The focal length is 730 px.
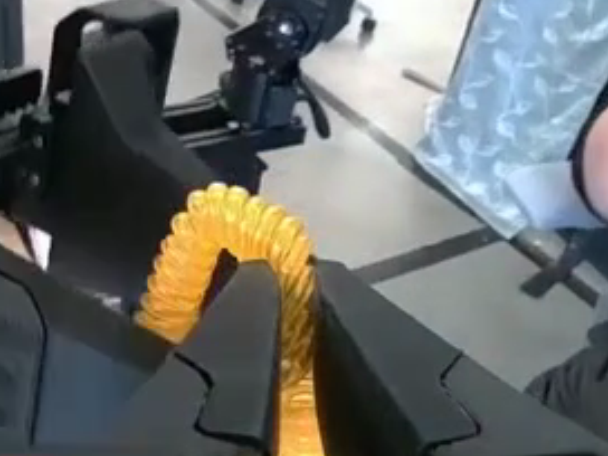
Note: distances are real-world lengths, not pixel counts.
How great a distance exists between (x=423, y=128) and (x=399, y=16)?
1.19m

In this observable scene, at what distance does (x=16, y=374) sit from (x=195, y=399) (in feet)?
0.17

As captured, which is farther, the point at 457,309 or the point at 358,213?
the point at 358,213

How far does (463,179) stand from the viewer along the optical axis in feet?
7.91

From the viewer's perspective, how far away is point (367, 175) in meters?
2.34

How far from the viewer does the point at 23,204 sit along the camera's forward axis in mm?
171

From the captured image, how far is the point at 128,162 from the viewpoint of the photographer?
0.502 feet

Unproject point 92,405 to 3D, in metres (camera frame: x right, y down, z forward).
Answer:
(-0.032, 0.027, 0.108)

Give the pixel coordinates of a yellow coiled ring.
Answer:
(231, 222)

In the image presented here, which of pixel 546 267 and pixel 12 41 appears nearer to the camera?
pixel 12 41

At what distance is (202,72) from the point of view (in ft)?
9.04

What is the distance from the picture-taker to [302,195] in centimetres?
216.6

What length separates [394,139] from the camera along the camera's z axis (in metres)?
2.58

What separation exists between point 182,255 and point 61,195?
0.06m

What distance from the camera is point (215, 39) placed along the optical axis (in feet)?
9.94

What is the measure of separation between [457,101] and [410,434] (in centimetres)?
244.9

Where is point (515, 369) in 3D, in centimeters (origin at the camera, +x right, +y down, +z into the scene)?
(47.6, 32.1, 174.0)

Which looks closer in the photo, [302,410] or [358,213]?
[302,410]
